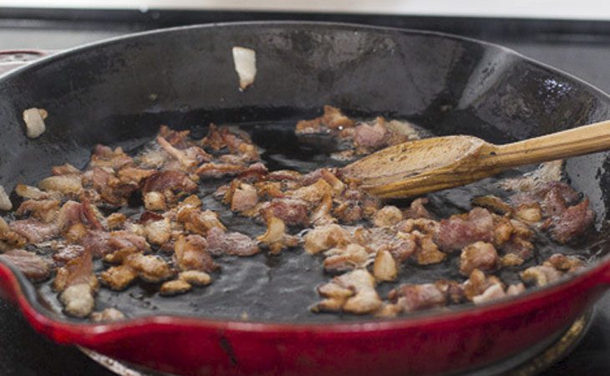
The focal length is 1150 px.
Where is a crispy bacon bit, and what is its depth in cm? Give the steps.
Position in the image: (349, 294)
Endpoints: (312, 307), (375, 291)
Apparent size = sqrt((375 - 312)^2 + (307 - 291)^2) = 65 px
True size ≈ 2.8 cm
Depth = focal length * true size / apparent size = 1150 * 2.8 / 65 = 49.5 cm
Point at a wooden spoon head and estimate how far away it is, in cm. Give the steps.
Position in the image: (419, 167)
Endpoints: (346, 177), (491, 149)
Apparent size = sqrt((491 - 346)^2 + (177 - 149)^2) = 148 px
True size ≈ 7.4 cm
Depth = focal length * true size / apparent size = 1150 * 7.4 / 148 = 57.5 cm
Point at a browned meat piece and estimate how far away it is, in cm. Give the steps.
Position in the image: (77, 286)
Endpoints: (77, 317), (83, 252)
Apparent size = sqrt((83 - 77)^2 + (317 - 252)^2) = 65 px
True size ≈ 2.8 cm
Depth = focal length * true size / apparent size = 1150 * 2.8 / 65 = 49.5 cm
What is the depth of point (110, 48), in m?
0.653
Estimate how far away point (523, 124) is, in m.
0.634
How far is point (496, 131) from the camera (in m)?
0.647
